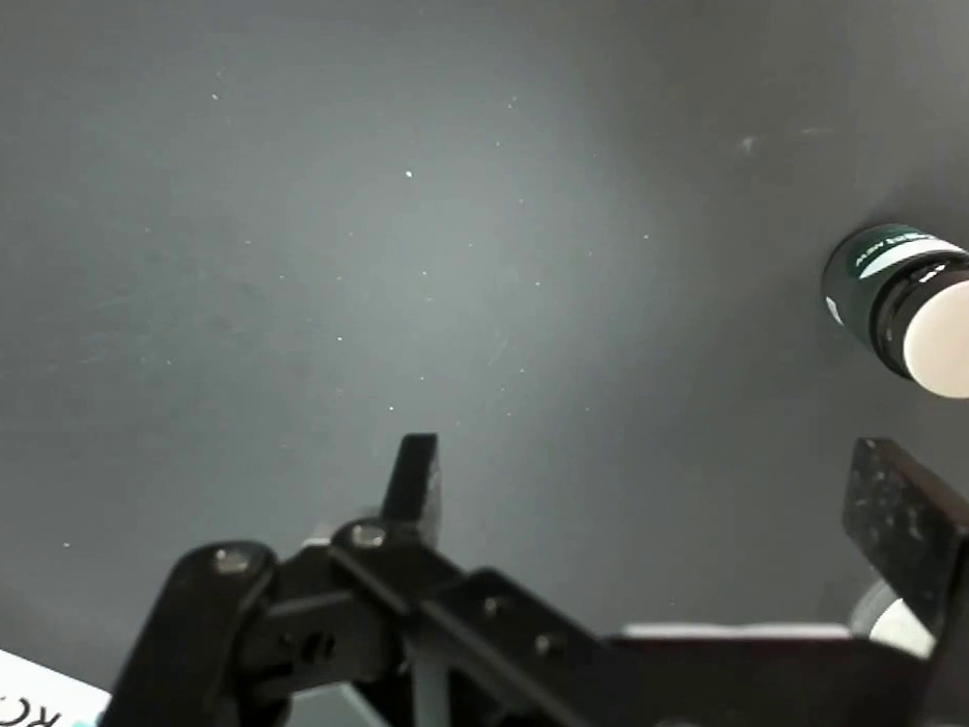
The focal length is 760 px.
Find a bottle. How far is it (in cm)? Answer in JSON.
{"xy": [923, 302], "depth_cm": 33.1}
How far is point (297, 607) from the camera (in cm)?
11.0
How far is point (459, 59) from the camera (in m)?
0.423
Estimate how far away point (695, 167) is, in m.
0.431
